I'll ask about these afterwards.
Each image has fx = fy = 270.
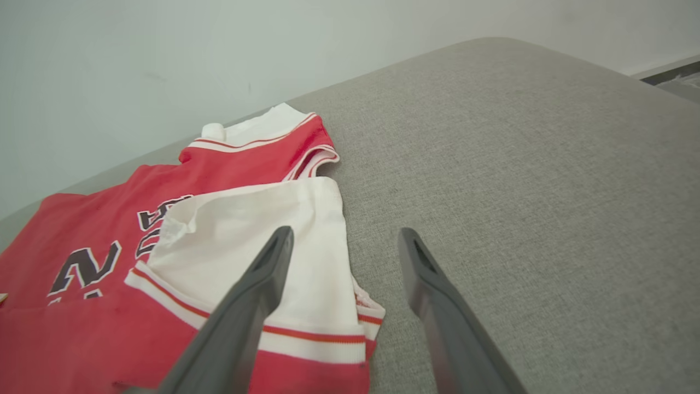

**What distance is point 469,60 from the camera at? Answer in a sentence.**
It's 35.2 cm away.

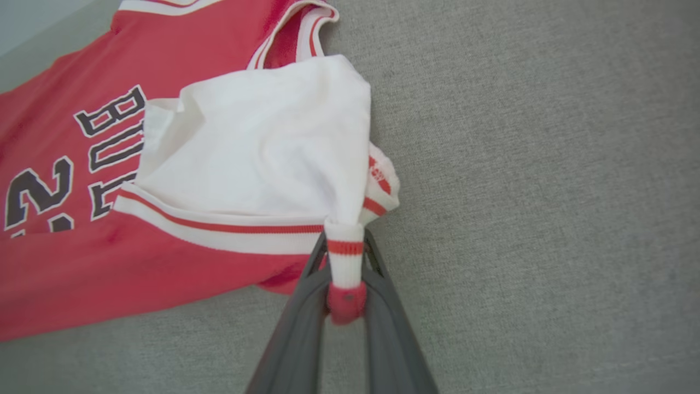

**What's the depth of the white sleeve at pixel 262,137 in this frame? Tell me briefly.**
12.1 cm.

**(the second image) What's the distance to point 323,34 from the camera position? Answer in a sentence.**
The depth is 17.5 cm.

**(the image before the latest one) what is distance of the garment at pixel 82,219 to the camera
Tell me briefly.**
About 28.4 cm.

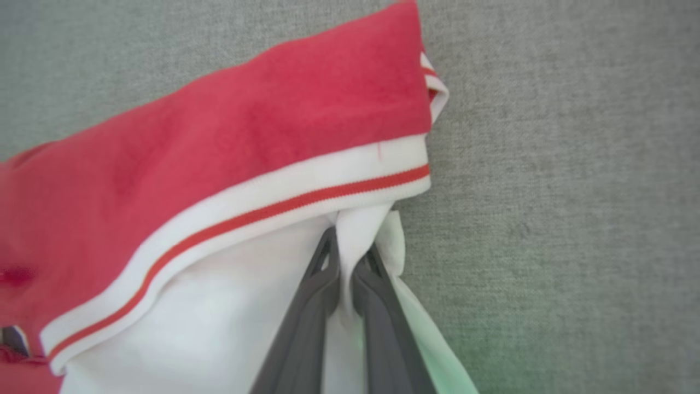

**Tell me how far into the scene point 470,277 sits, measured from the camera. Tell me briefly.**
Roughly 8.5 cm from the viewpoint.

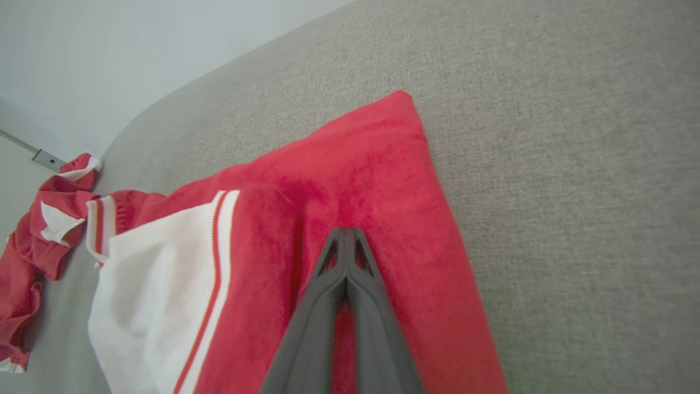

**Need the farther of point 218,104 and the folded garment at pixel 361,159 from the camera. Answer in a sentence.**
That's point 218,104.

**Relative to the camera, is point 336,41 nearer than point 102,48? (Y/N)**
Y

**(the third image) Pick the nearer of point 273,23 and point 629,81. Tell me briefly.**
Point 629,81.

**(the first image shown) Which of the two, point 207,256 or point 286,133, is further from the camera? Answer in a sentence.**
Point 286,133 is further away.

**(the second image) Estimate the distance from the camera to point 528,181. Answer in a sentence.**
It's roughly 12.1 cm from the lens.

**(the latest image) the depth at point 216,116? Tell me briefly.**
Somewhere near 27.0 cm.

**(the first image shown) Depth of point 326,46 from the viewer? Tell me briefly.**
55.0 cm, roughly.

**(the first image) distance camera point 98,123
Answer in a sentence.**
It's roughly 56.0 cm from the lens.

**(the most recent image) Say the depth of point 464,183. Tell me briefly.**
Depth: 12.0 cm.

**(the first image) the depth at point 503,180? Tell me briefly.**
Close to 18.7 cm.

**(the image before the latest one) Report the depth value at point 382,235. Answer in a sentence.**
Point 382,235 sits about 8.7 cm away.

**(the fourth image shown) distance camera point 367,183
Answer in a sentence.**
It's roughly 12.0 cm from the lens.

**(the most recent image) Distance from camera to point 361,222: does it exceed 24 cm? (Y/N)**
N

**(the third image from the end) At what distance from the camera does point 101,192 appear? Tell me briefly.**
Maybe 16.6 cm.

